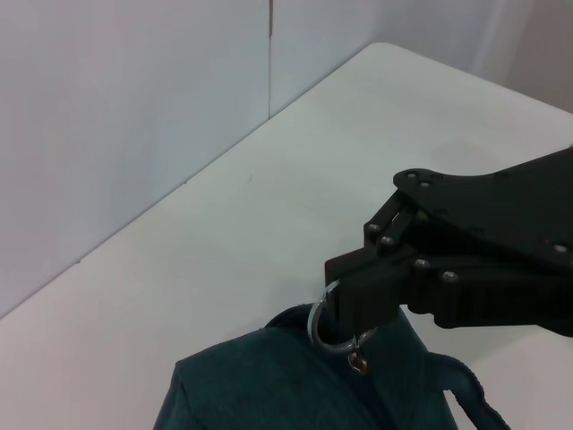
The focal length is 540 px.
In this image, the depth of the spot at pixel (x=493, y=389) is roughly 40.7 centimetres.
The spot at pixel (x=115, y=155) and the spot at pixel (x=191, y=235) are 9.9 centimetres apart.
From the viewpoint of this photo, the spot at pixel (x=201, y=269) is 47.3 centimetres away.
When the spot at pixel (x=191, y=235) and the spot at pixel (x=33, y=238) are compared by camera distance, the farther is the spot at pixel (x=191, y=235).
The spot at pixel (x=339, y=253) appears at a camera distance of 48.9 centimetres.
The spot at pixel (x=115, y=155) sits 44.9 centimetres from the camera.
